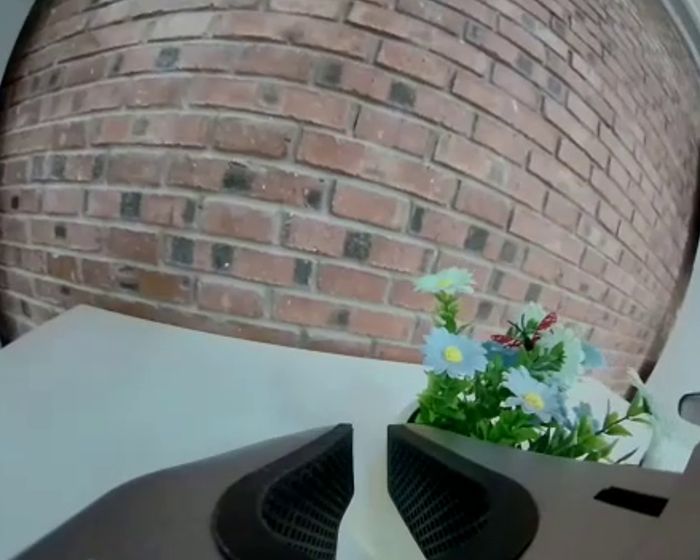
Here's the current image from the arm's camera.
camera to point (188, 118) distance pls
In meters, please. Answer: 0.287 meters
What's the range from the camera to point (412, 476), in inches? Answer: 2.8 inches
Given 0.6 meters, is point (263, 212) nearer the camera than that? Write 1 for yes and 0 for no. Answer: 1
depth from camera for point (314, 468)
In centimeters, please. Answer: 6.5 centimeters
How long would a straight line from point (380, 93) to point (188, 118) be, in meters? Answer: 0.274 meters
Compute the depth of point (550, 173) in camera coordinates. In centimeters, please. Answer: 36.1 centimeters
